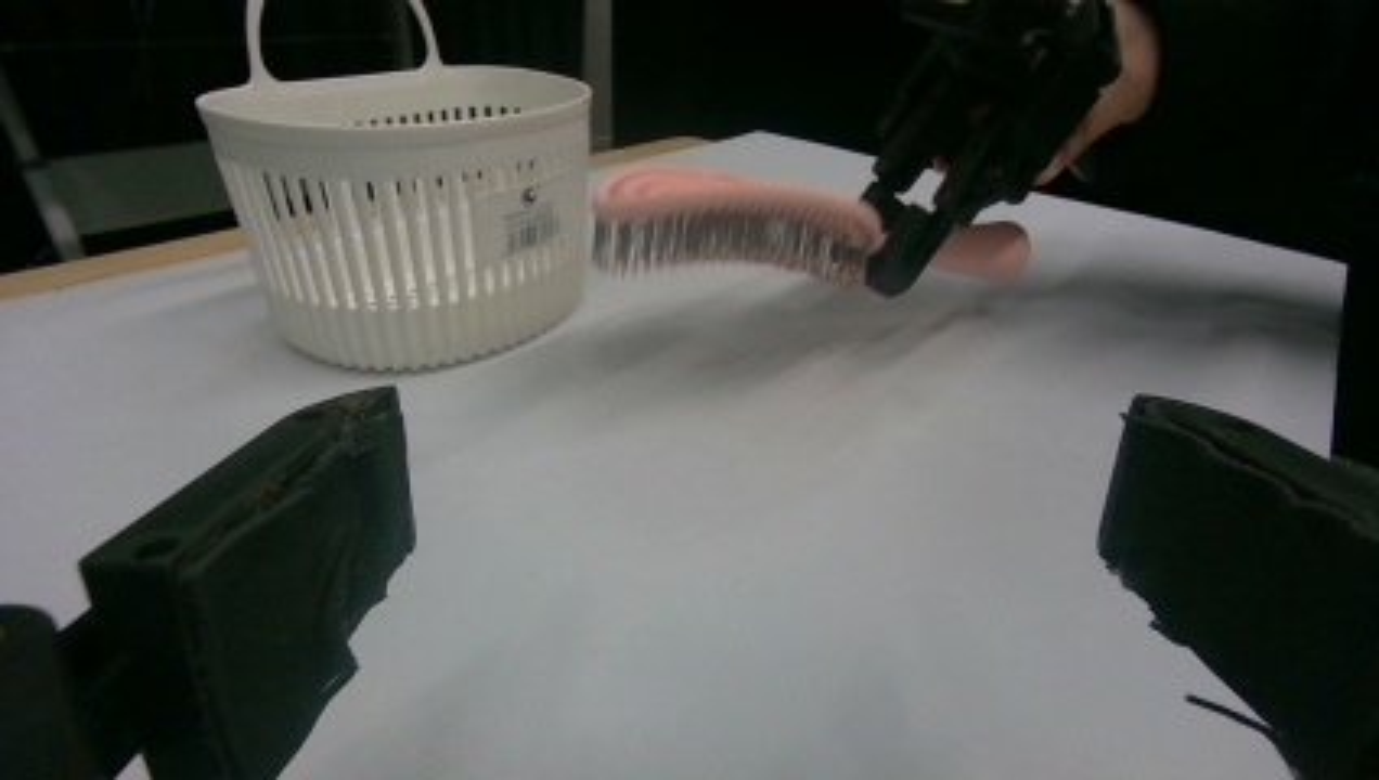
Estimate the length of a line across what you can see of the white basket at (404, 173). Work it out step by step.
True span: about 14.1 cm
Opposite edges: (226, 185), (587, 185)
Span in the image = 587 - 226 = 361 px
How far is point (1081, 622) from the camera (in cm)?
20.3
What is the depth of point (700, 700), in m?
0.175
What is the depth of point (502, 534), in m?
0.220
